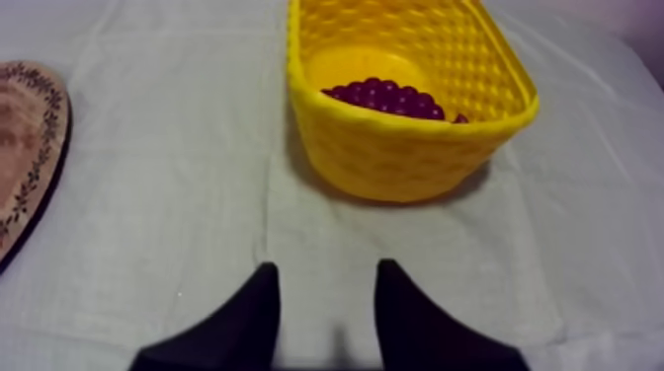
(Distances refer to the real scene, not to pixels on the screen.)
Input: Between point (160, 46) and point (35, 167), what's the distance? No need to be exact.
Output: 19 centimetres.
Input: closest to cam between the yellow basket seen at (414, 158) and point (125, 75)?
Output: The yellow basket seen at (414, 158).
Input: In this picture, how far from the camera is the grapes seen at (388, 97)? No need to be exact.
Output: 30 centimetres.
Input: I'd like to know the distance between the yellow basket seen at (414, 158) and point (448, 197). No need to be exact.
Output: 9 centimetres.
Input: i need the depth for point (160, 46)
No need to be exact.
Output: 36 centimetres.
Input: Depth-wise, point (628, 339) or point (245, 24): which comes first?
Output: Point (628, 339).
